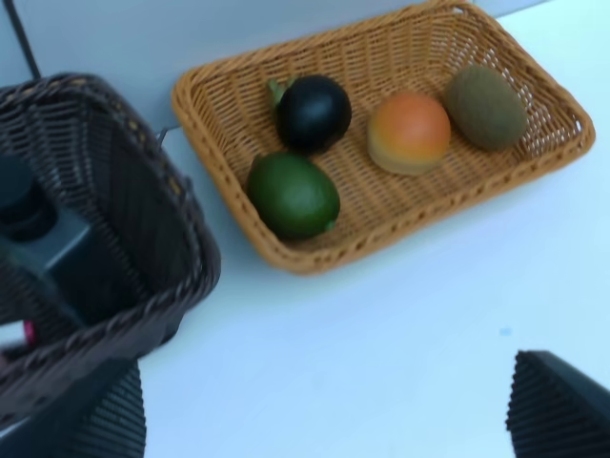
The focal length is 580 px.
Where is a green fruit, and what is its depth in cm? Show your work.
Position in the image: (293, 195)
Opposite edges: (270, 155), (316, 234)
Size in the image = √((316 − 270)² + (234 − 155)²) = 91 px
Actual size ≈ 7.0 cm
Depth = focal length × actual size / size in the image = 580 × 7.0 / 91 = 44.6 cm
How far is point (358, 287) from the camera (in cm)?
44.6
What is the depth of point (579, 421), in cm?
9.5
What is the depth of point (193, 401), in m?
0.400
